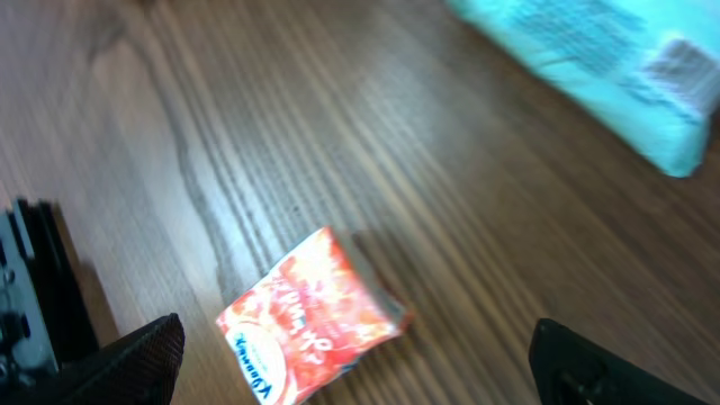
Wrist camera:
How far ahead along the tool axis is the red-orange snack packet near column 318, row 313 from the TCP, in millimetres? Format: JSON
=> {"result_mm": 43}
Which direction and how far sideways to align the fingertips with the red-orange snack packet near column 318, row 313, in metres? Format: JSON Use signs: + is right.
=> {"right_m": -0.015}
